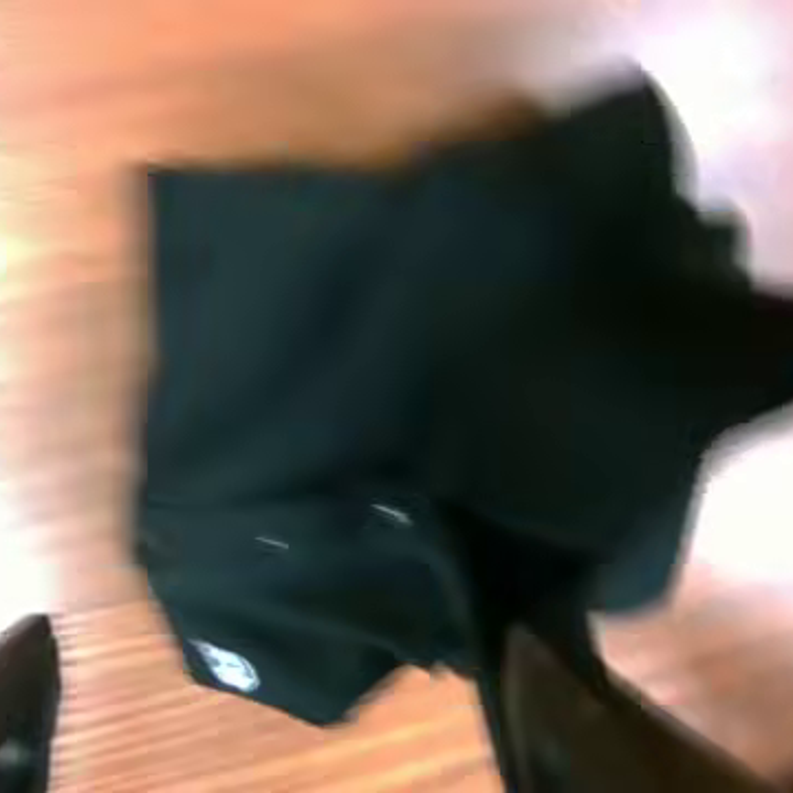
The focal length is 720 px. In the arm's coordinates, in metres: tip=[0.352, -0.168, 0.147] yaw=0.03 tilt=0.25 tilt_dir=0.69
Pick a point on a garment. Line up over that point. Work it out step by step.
Garment: pixel (402, 419)
Where the gripper would land: (200, 374)
Offset right in the image ≈ 0.066 m
Offset up in the image ≈ -0.017 m
Image right, in the arm's axes = (cos(yaw), sin(yaw)) = (cos(0.03), sin(0.03)) = (1.000, 0.030)
Image up, in the arm's axes = (-sin(yaw), cos(yaw)) = (-0.030, 1.000)
Move = offset right × image right + offset up × image up = 0.066 × (1.000, 0.030) + (-0.017) × (-0.030, 1.000) = (0.067, -0.015) m
Target = tip + move = (0.352, -0.168) + (0.067, -0.015) = (0.419, -0.183) m
Length of the move = √(0.067² + (-0.015)²) = 0.069 m
Already lined up (within 0.02 m)? 0.069 ≥ 0.02, so no
